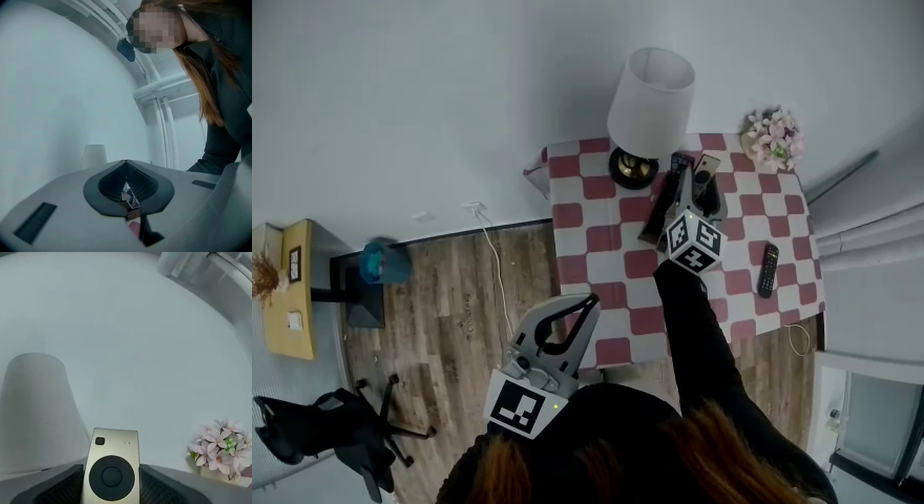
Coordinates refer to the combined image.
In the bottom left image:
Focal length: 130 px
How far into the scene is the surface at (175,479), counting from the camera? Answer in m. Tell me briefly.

Roughly 0.065 metres from the viewpoint.

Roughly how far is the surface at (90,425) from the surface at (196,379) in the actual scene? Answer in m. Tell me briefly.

Estimated: 0.415 metres.

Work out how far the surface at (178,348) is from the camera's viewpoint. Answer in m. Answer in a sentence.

I'd say 0.511 metres.

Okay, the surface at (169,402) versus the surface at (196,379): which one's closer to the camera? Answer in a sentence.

The surface at (169,402) is closer to the camera.

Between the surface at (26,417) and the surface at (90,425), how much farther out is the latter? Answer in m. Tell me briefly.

Around 0.168 metres, I think.

